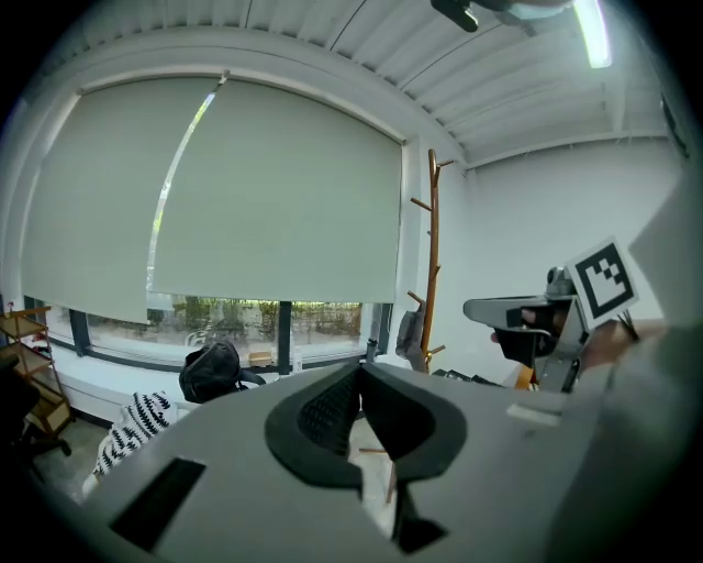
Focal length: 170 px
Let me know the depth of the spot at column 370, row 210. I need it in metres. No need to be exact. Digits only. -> 1.3
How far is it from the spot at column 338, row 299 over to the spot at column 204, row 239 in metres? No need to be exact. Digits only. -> 0.9
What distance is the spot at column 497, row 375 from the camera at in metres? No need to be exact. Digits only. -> 1.4
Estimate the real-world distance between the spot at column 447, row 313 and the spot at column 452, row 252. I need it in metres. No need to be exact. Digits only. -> 0.7
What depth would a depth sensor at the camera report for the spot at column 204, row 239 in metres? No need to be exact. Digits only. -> 0.7
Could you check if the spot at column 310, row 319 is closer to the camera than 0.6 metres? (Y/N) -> N
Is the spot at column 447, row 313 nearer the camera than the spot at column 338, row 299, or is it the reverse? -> spot at column 338, row 299
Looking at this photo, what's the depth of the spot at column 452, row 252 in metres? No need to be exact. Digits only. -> 1.6
